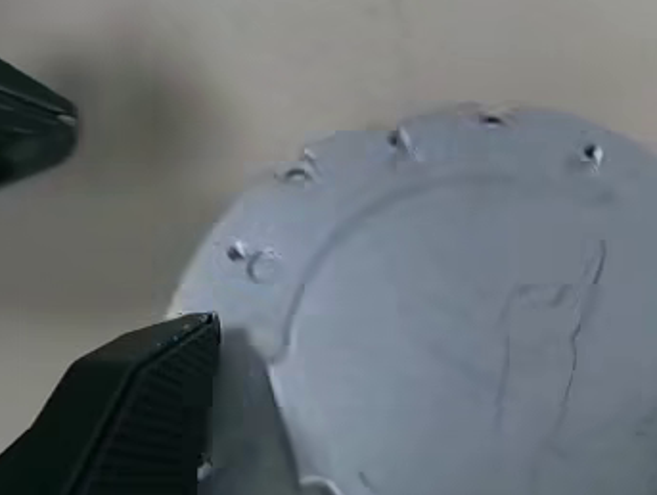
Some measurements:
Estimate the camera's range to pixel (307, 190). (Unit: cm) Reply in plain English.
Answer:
10.9 cm from the camera.
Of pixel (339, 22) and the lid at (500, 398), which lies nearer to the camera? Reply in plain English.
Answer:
The lid at (500, 398), it seems.
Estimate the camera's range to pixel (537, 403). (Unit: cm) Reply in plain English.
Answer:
Its depth is about 9.4 cm.
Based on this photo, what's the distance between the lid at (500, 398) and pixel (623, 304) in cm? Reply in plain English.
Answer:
About 2.1 cm.
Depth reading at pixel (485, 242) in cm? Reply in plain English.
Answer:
Around 10.3 cm.
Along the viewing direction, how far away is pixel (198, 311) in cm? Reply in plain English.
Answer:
About 10.2 cm from the camera.
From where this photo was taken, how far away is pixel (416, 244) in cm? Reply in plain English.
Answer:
It's roughly 10.4 cm from the lens.
